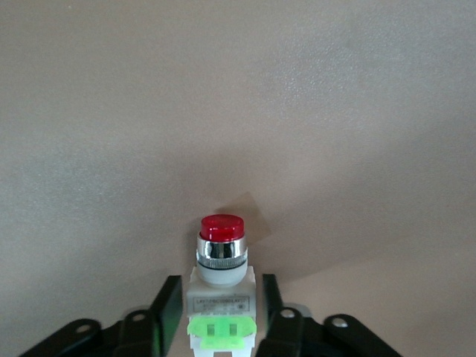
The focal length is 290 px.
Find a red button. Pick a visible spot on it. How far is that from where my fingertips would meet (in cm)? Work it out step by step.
Where the fingertips would meet: at (222, 290), depth ≈ 16.4 cm
Red button: at (220, 228), depth ≈ 14.7 cm
Ahead = object depth - fingertip depth = 14.7 - 16.4 = -1.7 cm
Right of the fingertips ≈ 0.0 cm
Down from the fingertips ≈ -3.8 cm
Total distance = sqrt(ahead^2 + right^2 + down^2) = sqrt((-1.7)^2 + 0.0^2 + (-3.8)^2) = 4.2 cm
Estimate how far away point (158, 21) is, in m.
0.147
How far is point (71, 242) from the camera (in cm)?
16.6
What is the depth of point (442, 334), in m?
0.186
